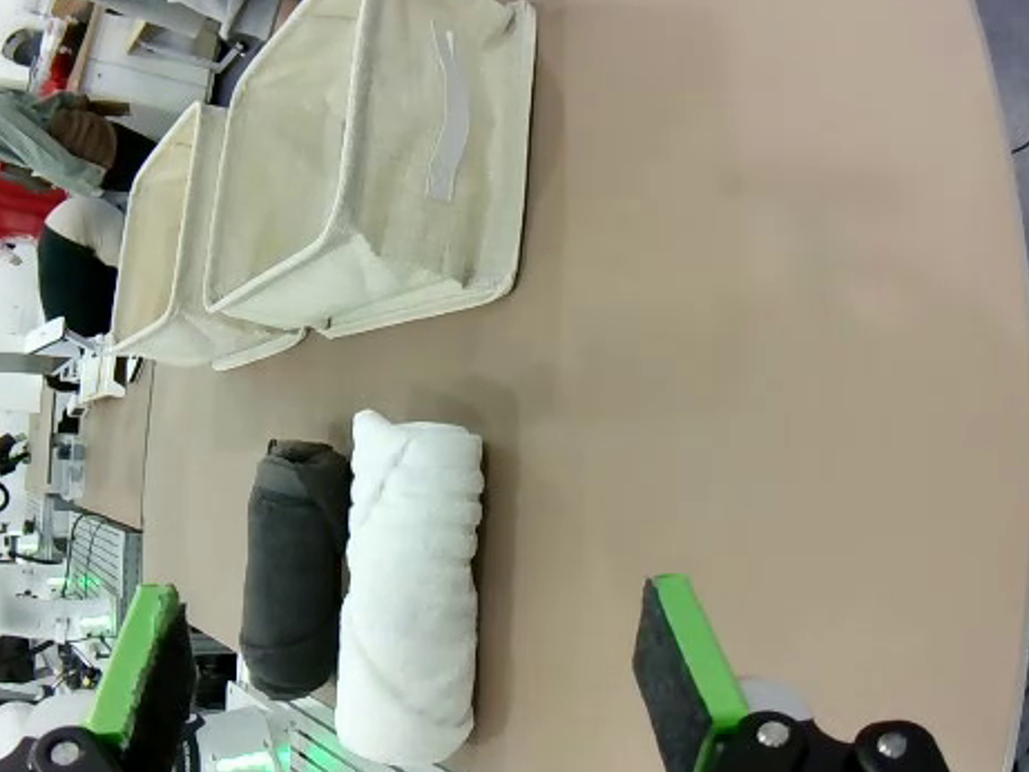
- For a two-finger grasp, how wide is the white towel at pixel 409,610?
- ~74 mm
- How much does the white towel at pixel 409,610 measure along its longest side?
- ~206 mm
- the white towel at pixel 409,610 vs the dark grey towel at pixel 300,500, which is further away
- the dark grey towel
